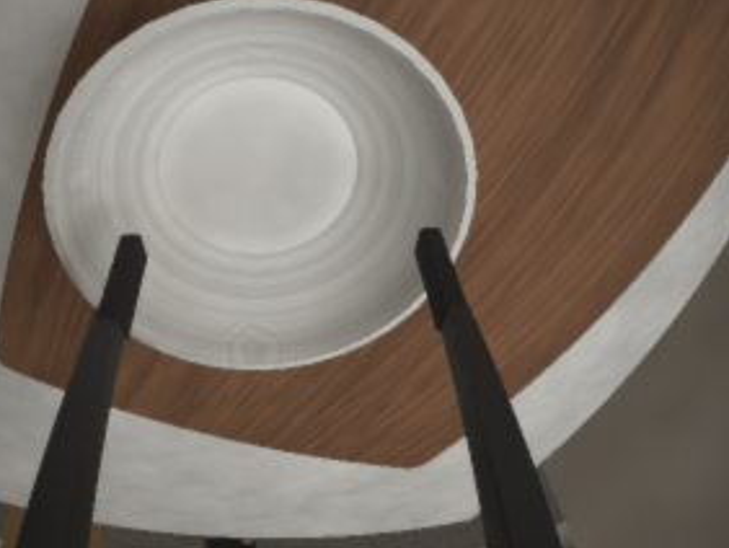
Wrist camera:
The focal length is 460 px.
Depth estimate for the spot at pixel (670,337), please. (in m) 0.478 m
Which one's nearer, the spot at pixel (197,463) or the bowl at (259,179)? the bowl at (259,179)
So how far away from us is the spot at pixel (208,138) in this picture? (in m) 0.143 m
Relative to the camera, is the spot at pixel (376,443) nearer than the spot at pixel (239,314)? no
